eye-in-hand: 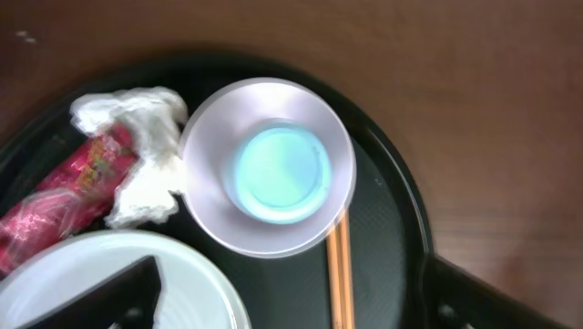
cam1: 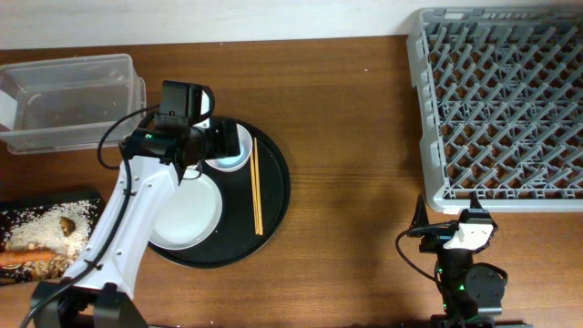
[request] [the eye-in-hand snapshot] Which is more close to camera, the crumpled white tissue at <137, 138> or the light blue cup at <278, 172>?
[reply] light blue cup
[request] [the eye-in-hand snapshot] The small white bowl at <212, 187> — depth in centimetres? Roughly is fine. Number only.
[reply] 21
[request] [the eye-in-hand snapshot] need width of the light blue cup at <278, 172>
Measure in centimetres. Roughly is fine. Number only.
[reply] 6
